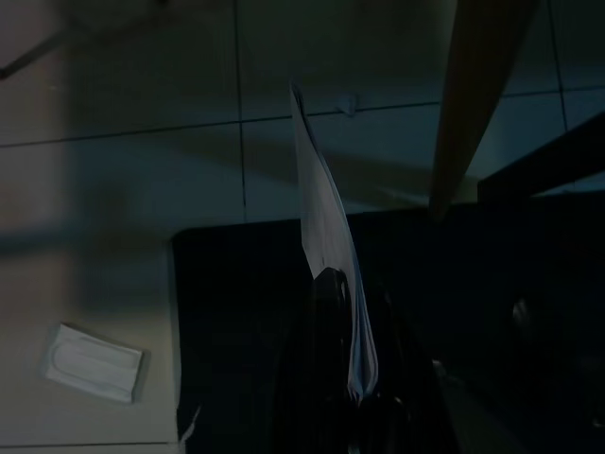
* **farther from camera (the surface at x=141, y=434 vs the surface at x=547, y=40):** the surface at x=547, y=40
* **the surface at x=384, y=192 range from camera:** 0.666 metres
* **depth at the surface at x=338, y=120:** 0.693 metres
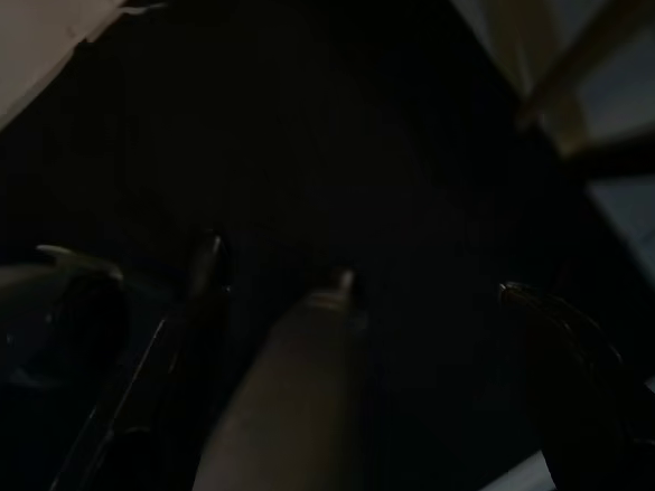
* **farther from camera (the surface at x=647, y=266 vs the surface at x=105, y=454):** the surface at x=647, y=266
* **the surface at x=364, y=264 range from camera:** 0.629 metres
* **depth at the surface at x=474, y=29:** 0.609 metres
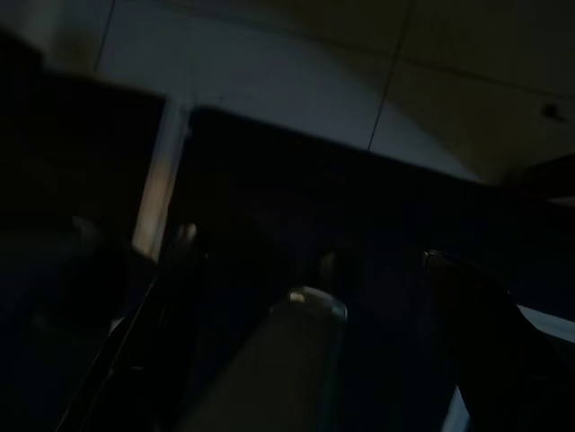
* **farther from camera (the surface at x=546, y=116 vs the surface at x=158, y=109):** the surface at x=158, y=109
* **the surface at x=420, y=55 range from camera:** 0.687 metres
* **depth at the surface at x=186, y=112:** 0.742 metres
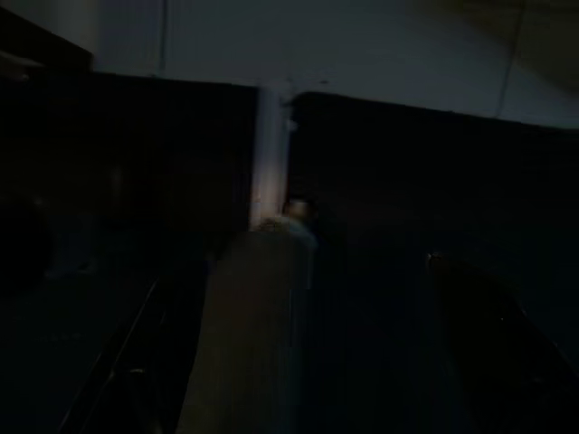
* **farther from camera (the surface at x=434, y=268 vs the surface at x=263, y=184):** the surface at x=263, y=184
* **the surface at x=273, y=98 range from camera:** 0.635 metres
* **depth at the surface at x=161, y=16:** 0.634 metres
